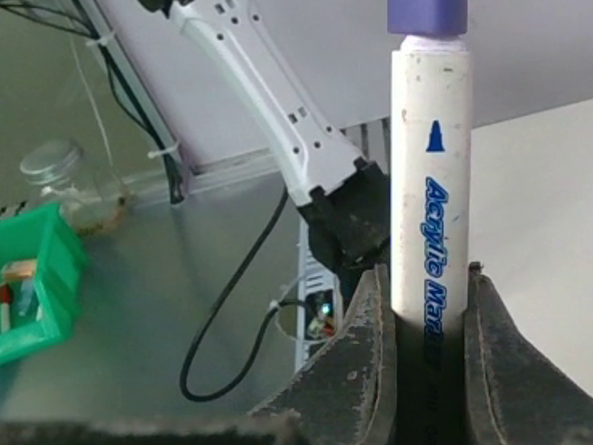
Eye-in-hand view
Relative to the camera, the point at [60, 121] sits at a depth of 987 mm.
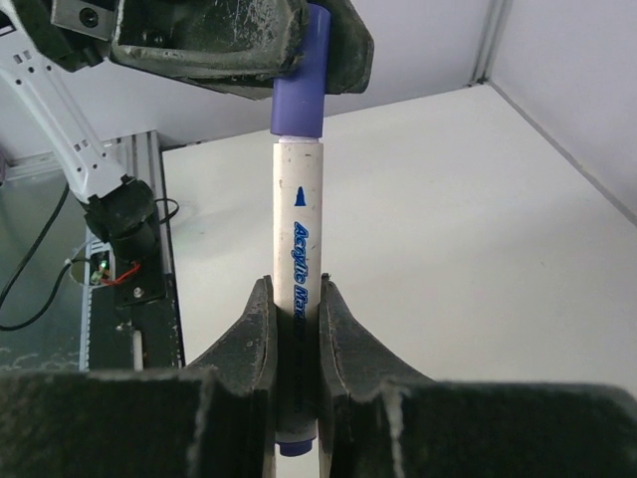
Relative to the camera, the point at [465, 31] sits at a depth of 897 mm.
